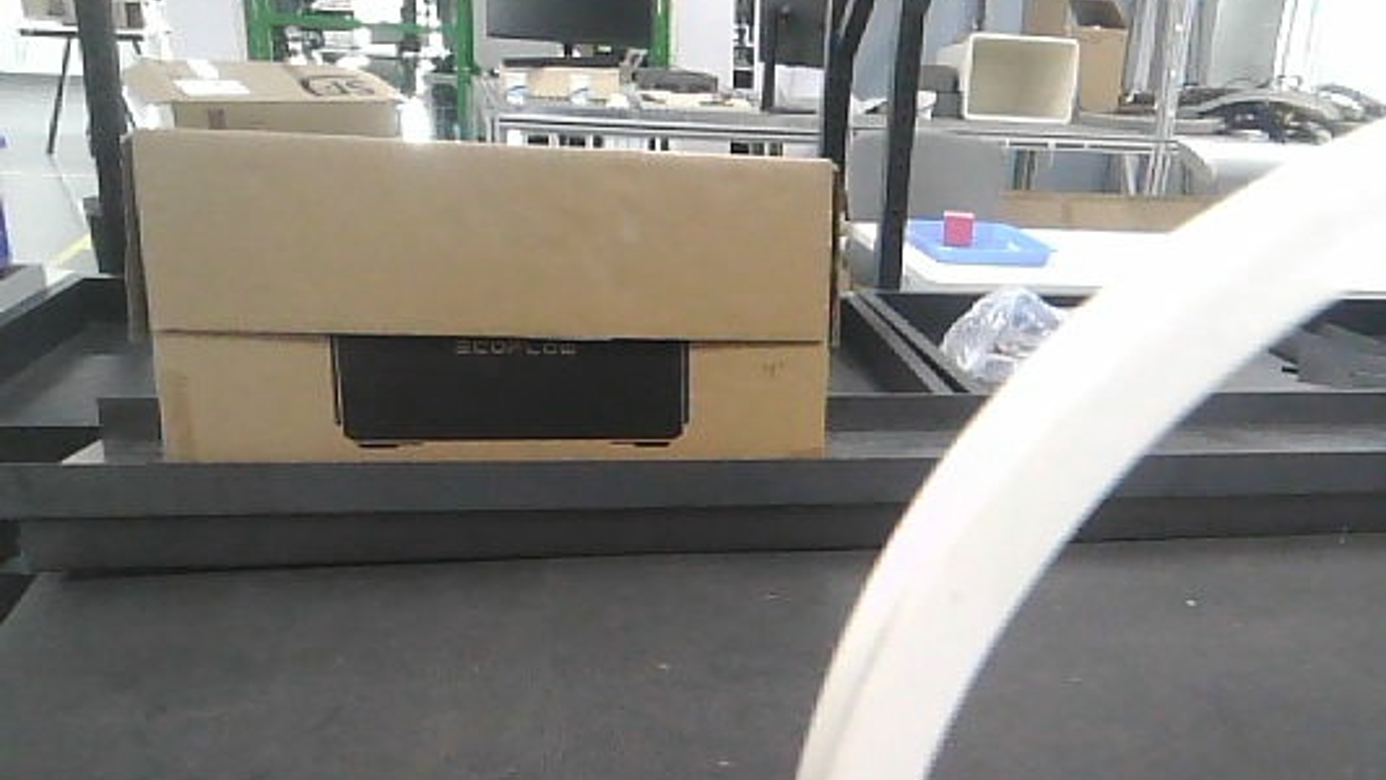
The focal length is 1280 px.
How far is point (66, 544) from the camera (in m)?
0.852
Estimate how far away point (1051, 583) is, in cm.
94.9
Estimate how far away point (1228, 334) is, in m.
0.090
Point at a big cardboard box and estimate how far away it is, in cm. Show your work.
Location: (360, 300)
Edge pixels: (144, 295), (830, 295)
Size in pixels = 830 - 144 = 686 px
Actual size ≈ 45.4 cm
Depth = focal length · actual size / size in pixels = 1280 · 45.4 / 686 = 84.7 cm
